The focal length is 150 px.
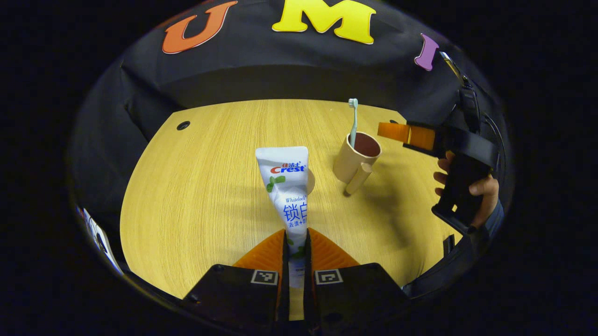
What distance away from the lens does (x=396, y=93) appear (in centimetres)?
50.2

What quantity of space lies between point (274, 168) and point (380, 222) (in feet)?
0.922

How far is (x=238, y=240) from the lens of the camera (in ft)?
0.710

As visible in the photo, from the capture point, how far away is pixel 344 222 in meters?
0.262

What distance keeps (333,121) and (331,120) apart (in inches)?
0.44

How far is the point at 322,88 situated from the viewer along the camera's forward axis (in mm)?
498

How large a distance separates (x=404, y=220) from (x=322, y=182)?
0.232m

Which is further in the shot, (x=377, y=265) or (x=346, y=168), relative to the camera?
(x=346, y=168)

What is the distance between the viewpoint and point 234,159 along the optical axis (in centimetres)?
32.6

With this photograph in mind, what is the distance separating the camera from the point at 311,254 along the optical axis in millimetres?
97

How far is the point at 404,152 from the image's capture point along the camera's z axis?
0.432 metres

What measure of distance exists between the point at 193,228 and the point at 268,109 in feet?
1.512

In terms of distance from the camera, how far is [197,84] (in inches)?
14.41

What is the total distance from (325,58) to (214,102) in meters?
0.463

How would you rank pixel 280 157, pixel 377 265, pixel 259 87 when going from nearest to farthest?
1. pixel 377 265
2. pixel 280 157
3. pixel 259 87

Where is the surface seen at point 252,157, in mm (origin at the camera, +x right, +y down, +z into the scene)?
(-104, -35, 335)

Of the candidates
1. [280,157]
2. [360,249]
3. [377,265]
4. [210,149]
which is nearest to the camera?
[377,265]

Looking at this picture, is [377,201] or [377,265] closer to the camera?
[377,265]

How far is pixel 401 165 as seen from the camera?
386mm

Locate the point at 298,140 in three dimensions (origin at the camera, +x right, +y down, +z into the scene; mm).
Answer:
(4, -93, 396)

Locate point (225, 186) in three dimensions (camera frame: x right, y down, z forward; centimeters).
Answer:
(-14.6, 3.8, 27.8)

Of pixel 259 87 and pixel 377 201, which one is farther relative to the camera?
pixel 259 87

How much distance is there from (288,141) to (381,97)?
536 mm
